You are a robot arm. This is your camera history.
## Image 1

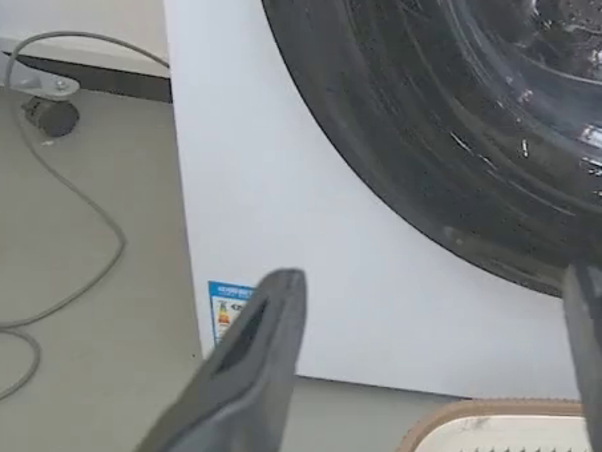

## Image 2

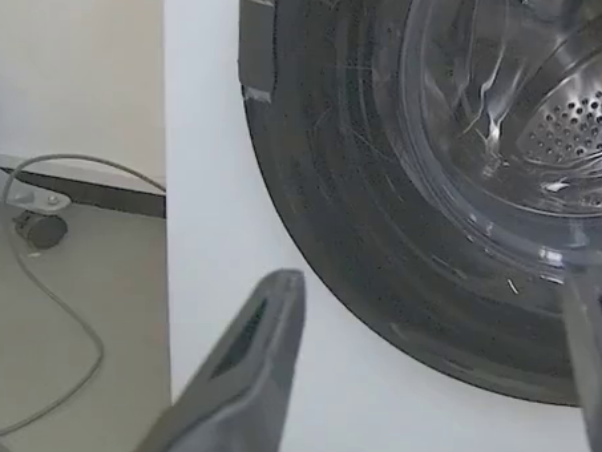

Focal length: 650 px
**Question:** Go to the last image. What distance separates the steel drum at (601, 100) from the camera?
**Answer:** About 18.1 inches

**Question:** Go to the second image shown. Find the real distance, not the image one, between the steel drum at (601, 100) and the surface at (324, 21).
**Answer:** About 8.6 inches

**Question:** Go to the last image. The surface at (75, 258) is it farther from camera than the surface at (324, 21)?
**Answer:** Yes

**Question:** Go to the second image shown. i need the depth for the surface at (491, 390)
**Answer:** About 19.7 inches

